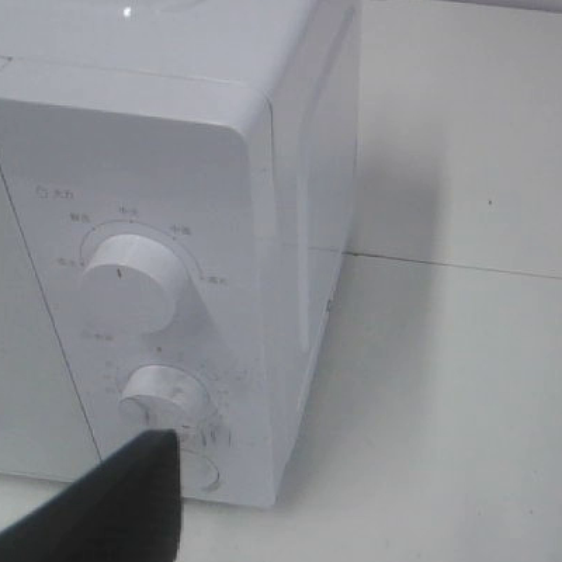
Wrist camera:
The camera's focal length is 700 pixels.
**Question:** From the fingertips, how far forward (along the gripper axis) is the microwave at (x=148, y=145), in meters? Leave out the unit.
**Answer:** 0.145

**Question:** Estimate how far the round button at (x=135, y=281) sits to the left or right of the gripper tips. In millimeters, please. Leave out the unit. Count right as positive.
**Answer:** -89

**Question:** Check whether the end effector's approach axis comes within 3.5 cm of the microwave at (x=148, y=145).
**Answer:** nope

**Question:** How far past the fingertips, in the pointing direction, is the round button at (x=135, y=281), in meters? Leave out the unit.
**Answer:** 0.146

